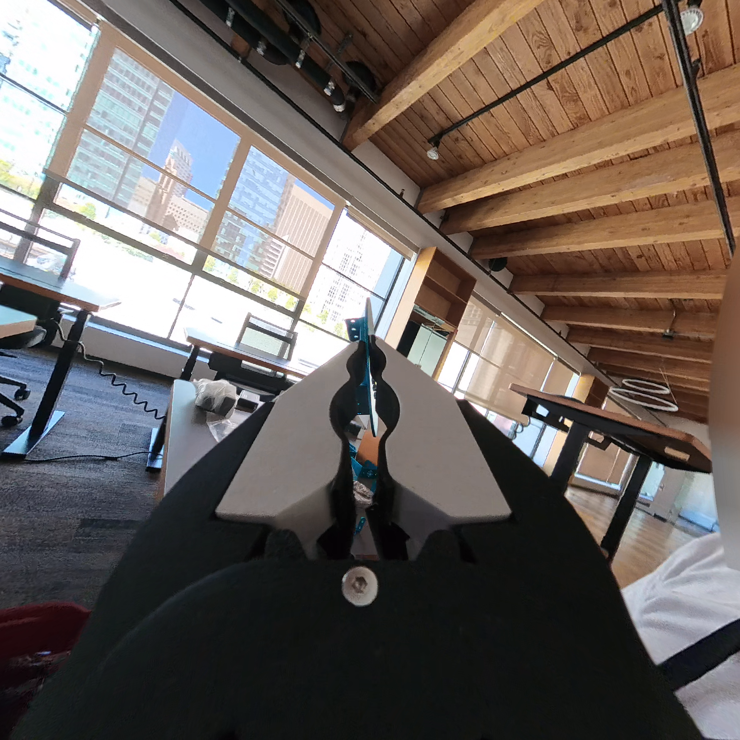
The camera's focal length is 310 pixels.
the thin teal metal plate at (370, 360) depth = 13 centimeters
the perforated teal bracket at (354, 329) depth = 15 centimeters
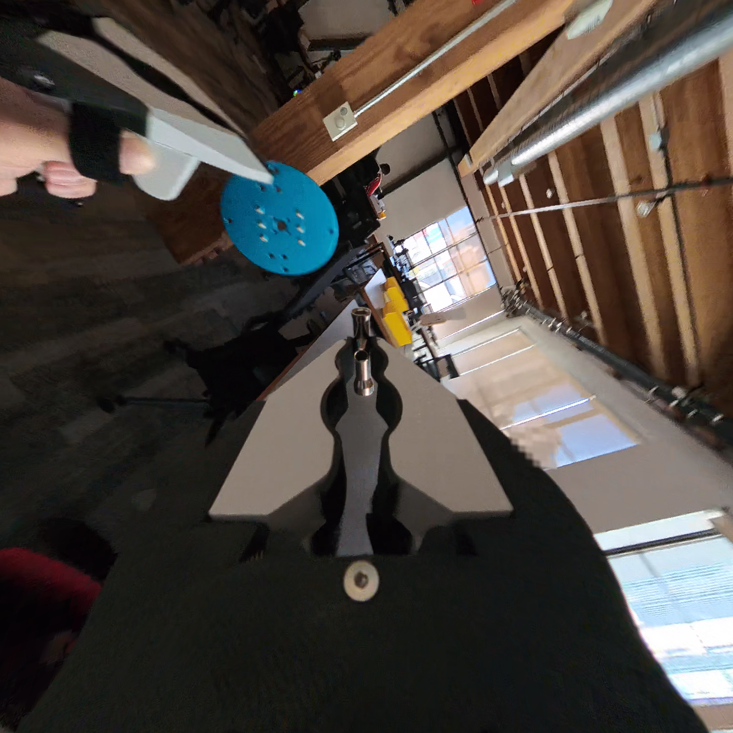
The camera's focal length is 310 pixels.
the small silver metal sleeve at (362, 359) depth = 14 centimeters
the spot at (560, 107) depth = 345 centimeters
